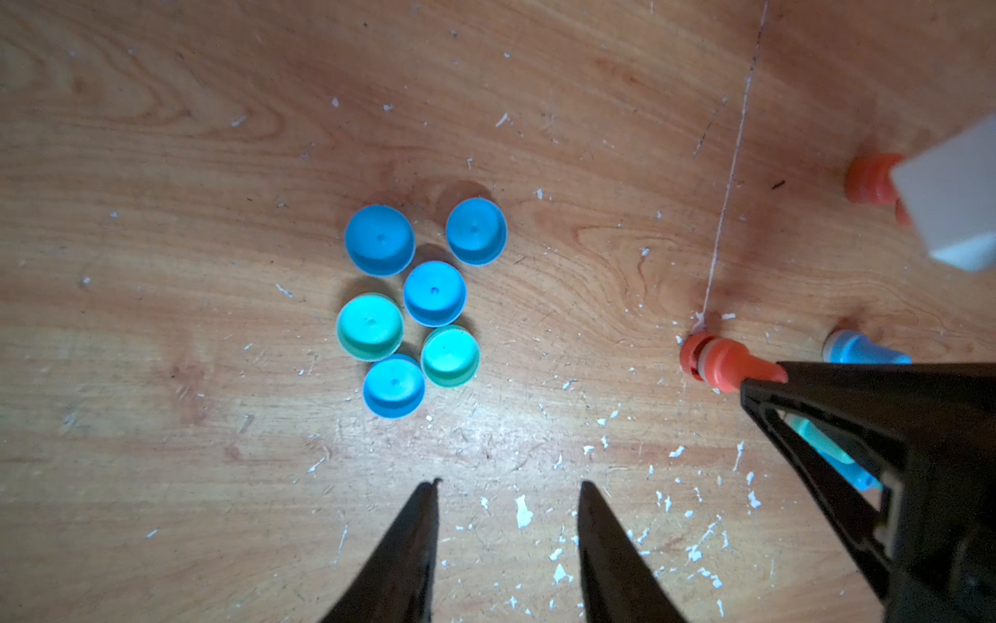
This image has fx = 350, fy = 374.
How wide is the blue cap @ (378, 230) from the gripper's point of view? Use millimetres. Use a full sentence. The blue cap @ (378, 230) measures 27 millimetres across.
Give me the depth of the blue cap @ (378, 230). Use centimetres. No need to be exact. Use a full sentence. From where the picture was taken, the blue cap @ (378, 230) is about 14 centimetres away.
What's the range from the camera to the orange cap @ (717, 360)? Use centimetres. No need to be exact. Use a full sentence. The orange cap @ (717, 360) sits 19 centimetres from the camera.
